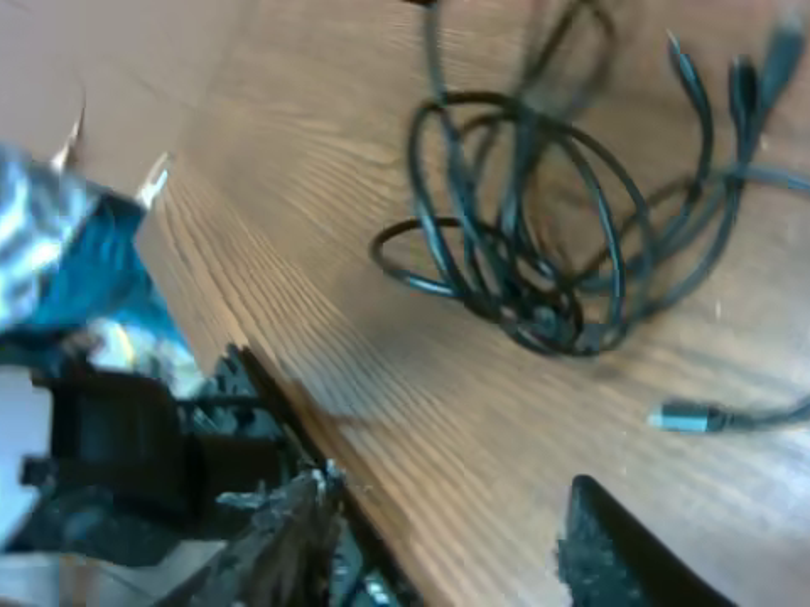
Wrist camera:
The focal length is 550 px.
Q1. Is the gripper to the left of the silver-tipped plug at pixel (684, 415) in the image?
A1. Yes.

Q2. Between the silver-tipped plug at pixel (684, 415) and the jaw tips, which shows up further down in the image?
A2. The jaw tips.

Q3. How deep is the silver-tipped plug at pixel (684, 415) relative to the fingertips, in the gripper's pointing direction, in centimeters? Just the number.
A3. 12.2

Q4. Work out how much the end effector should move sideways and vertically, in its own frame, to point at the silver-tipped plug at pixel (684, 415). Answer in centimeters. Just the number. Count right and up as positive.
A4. (9.6, -7.1)

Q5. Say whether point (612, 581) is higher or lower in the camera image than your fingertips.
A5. Lower.

